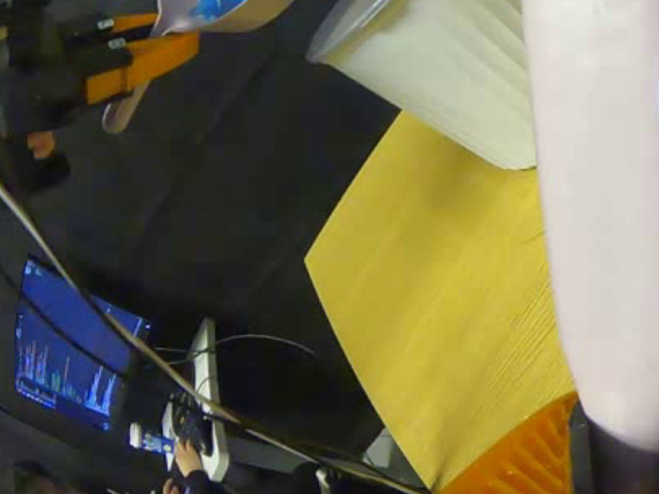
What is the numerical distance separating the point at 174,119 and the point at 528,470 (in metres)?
1.244

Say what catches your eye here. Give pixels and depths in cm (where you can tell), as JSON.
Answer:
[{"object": "lit screen", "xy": [61, 363]}, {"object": "small broom", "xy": [614, 155], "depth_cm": 8.3}, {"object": "bin", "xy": [443, 33], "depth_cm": 40.7}]

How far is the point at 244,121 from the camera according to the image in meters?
1.208

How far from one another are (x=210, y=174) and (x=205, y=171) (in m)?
0.016

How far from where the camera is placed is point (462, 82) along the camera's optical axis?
1.464 ft

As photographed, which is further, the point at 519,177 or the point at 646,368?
the point at 519,177

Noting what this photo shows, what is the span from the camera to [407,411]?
55.1cm

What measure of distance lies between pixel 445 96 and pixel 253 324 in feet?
3.913

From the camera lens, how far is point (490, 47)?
1.353 feet

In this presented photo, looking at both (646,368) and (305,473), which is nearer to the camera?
(646,368)

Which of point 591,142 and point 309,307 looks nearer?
point 591,142

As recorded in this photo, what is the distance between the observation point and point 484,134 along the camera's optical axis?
49.1 centimetres

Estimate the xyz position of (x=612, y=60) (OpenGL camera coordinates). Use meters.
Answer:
(0.049, 0.039, -0.078)

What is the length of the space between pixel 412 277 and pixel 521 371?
0.773 feet

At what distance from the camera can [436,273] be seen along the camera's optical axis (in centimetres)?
58.7

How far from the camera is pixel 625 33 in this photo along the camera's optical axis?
7.5 centimetres

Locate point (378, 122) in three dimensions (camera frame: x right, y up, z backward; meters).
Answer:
(0.108, 0.331, -1.229)

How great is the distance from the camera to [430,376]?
53.1 cm
